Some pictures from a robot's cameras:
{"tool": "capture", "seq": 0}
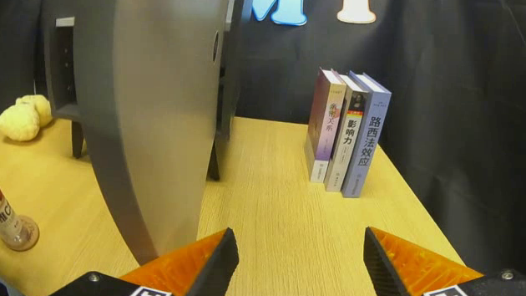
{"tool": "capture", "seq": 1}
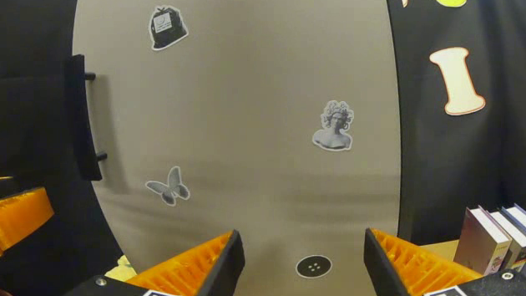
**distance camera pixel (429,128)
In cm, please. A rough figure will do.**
76 centimetres

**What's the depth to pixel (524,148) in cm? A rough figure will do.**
59 centimetres

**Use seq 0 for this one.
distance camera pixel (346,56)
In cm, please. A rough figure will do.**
92 centimetres

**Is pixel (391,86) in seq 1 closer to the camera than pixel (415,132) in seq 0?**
yes

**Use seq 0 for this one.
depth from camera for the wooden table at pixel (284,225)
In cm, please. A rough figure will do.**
46 centimetres

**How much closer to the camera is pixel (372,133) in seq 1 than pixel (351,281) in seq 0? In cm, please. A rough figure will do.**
11 centimetres

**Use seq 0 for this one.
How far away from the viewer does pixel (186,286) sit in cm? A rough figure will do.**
10 centimetres

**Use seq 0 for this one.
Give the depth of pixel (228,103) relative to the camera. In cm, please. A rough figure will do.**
44 centimetres

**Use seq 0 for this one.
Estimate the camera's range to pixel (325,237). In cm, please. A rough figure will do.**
44 centimetres

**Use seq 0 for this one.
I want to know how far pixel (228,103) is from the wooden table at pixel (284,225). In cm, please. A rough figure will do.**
26 centimetres

